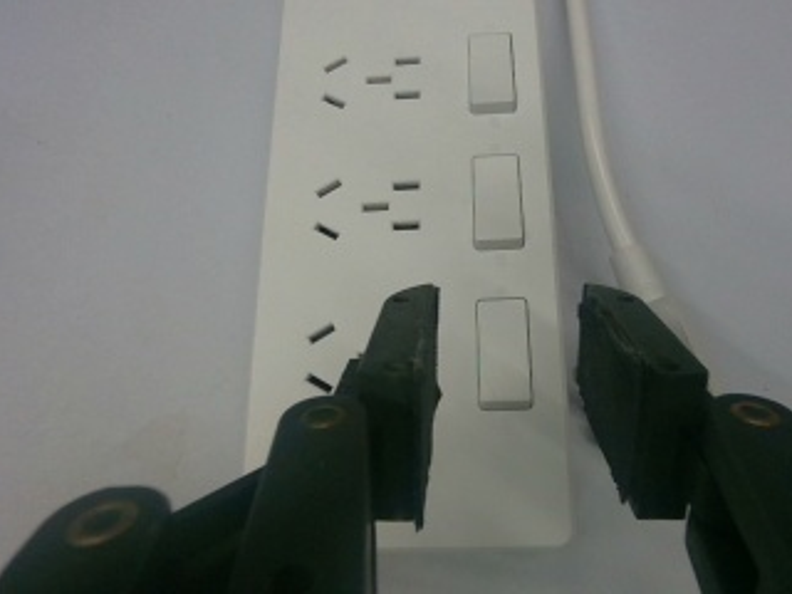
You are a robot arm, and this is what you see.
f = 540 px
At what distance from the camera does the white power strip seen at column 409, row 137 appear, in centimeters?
16.4
